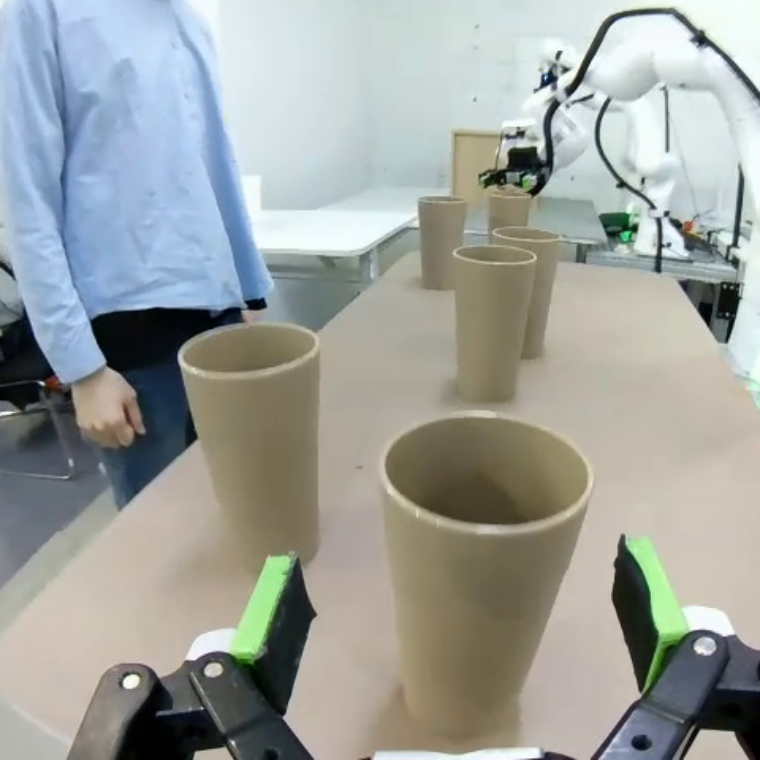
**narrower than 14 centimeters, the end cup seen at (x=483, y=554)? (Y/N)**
Y.

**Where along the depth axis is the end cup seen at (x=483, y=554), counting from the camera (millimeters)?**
194

